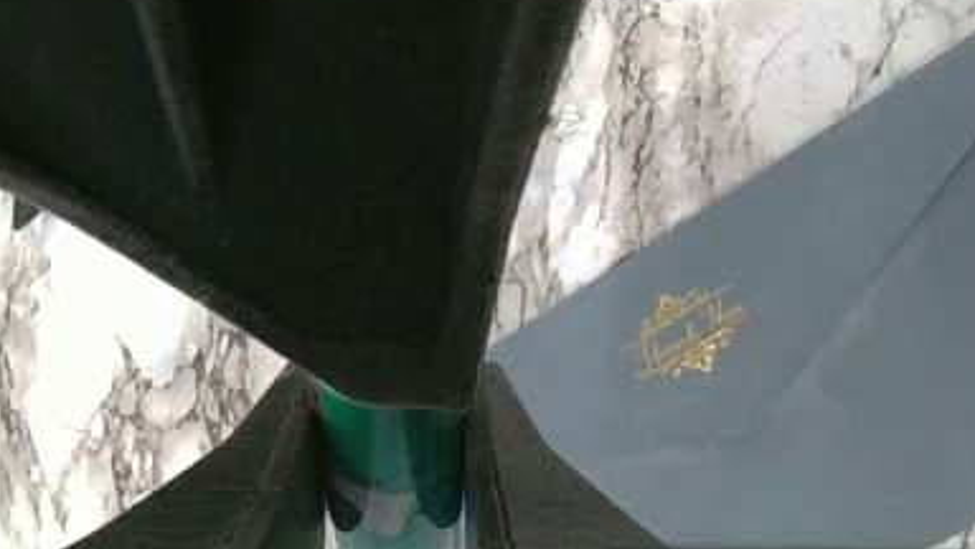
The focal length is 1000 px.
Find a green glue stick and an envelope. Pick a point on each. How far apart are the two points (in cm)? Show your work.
Green glue stick: at (394, 461), depth ≈ 12.4 cm
Envelope: at (912, 324), depth ≈ 27.0 cm
Gap in the image plane ≈ 13.4 cm
Depth gap = 27.0 − 12.4 = 14.6 cm
Total distance = √(gap in the image plane² + depth gap²) = √(13.4² + 14.6²) = 19.8 cm
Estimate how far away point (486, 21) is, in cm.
6.4
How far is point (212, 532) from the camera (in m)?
0.084
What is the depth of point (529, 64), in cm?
6.3
